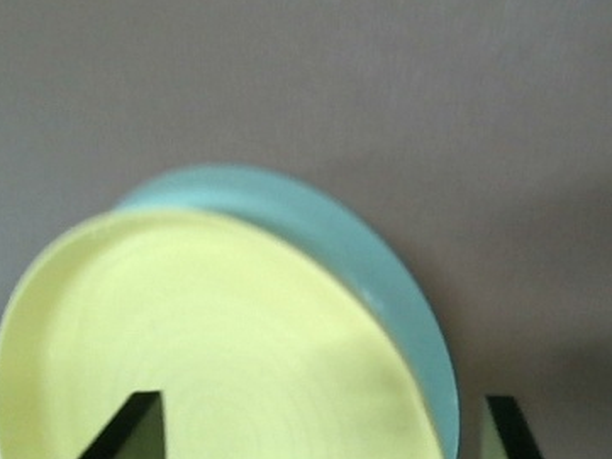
1. The surface at (421, 331): less than 0.1 m from camera? Write 1 for yes and 0 for no.
0
2. Of the surface at (572, 92) and the surface at (339, 395), which sits deeper in the scene? Reply in plain English.
The surface at (339, 395) is further away.
3. Could you estimate how far the surface at (338, 266) is from the camera (m)? Reply in plain English.
0.229 m or so.
4. From the camera, how far is the surface at (433, 331) (m)? Reply in plain English.
Close to 0.228 m.
5. How far away does the surface at (226, 197) sit from the point where this was shot (m)? Reply in plain English.
Roughly 0.251 m from the viewpoint.
6. How far away does the surface at (506, 263) sit from the point where this was shot (m)? Reply in plain English.
I'd estimate 0.215 m.
